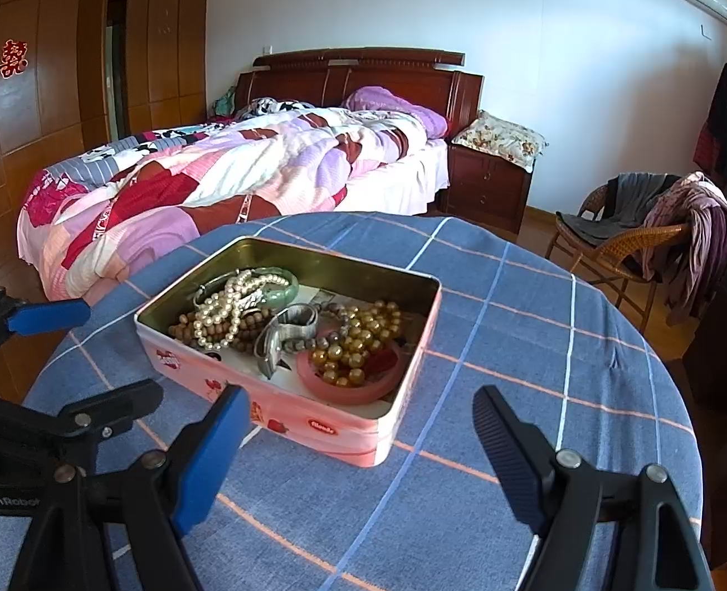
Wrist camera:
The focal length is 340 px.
The camera is separated from the tin seen at <284, 415> by 18 centimetres.
The camera is separated from the spot at pixel <484, 280> by 35 centimetres.
The camera is separated from the spot at pixel <254, 88> by 239 centimetres.
The camera is separated from the spot at pixel <414, 341> by 27 centimetres.
The camera is separated from the spot at pixel <529, 153> by 167 centimetres.
The camera is separated from the spot at pixel <372, 57> by 196 centimetres.
In the depth comparison of the spot at pixel <469, 63> and the spot at pixel <96, 413>, the closer one is the spot at pixel <96, 413>.
